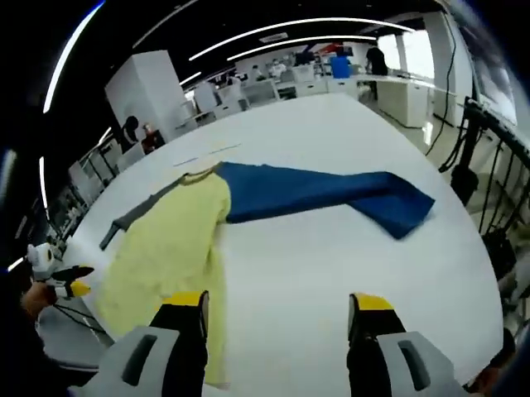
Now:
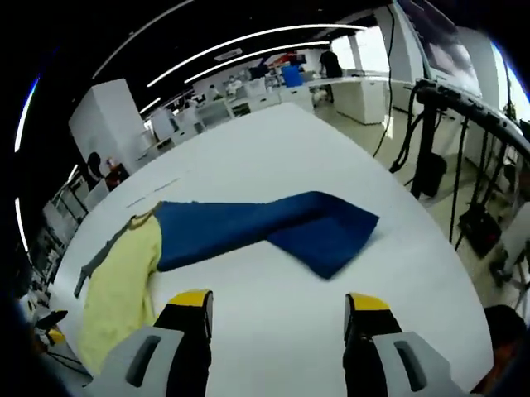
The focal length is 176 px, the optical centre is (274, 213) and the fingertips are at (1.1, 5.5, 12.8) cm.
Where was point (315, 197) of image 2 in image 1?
[387, 177]
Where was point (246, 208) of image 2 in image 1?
[323, 176]
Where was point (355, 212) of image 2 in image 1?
[417, 194]
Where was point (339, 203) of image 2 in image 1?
[405, 185]
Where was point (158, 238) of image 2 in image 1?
[226, 192]
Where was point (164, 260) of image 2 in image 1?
[234, 213]
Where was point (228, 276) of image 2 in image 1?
[305, 233]
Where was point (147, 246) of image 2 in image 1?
[214, 198]
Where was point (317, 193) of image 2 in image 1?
[389, 174]
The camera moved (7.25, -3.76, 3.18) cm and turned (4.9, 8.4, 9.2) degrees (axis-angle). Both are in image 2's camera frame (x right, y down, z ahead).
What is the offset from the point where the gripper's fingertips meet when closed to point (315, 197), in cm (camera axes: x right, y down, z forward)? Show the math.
In image 1: (387, 177)
Lens distortion: too large to triangulate
Depth by eye ≈ 20.8 cm
Right of the camera ≈ 5.0 cm
Down from the camera ≈ -1.9 cm
Offset = (right, down, depth) - fingertips = (5.0, -1.9, 20.8) - (1.1, 5.5, 12.8) = (3.9, -7.4, 8.0) cm
Is that point where the fingertips would close? no
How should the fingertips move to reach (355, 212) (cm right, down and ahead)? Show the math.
In image 1: (417, 194)
Lens distortion: too large to triangulate
Depth by eye ≈ 17.9 cm
Right of the camera ≈ 8.9 cm
Down from the camera ≈ 0.0 cm
Offset = (right, down, depth) - fingertips = (8.9, 0.0, 17.9) - (1.1, 5.5, 12.8) = (7.8, -5.5, 5.1) cm
Is that point where the fingertips would close? no
